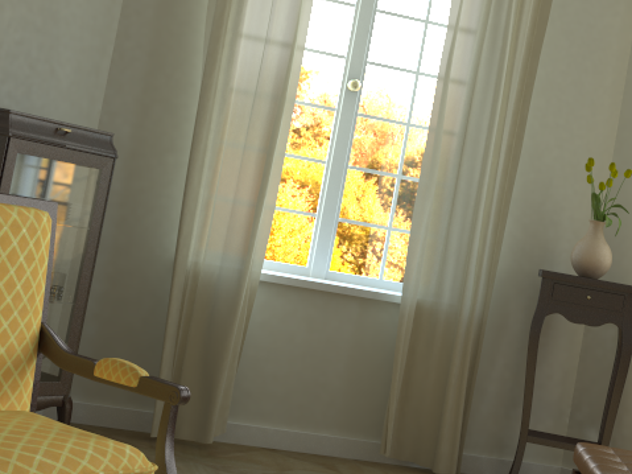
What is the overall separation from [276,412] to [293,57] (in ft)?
5.87

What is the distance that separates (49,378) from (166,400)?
228cm

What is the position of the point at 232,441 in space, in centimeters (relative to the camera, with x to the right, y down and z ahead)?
(-41, 101, 598)

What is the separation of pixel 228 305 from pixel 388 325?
89 cm

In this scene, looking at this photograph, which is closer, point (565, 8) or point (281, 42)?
point (281, 42)

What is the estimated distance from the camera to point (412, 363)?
237 inches

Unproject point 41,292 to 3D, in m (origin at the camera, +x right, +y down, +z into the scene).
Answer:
(-0.73, 0.14, 3.21)

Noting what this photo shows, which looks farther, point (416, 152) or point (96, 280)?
point (416, 152)

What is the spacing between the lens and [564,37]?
6180mm

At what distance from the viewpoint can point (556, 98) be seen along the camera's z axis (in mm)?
6186

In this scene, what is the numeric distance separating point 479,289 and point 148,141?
1.82 meters

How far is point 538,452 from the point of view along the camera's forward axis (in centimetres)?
625

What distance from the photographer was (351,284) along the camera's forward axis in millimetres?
6312

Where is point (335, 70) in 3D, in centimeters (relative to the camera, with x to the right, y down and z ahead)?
(11, -90, 632)

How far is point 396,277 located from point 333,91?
1072mm

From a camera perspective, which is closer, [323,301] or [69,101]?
[69,101]

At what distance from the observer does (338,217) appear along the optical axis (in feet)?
20.8

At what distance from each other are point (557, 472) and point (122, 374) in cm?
377

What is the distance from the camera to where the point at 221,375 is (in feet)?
18.6

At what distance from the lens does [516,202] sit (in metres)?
6.18

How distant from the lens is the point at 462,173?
19.5ft
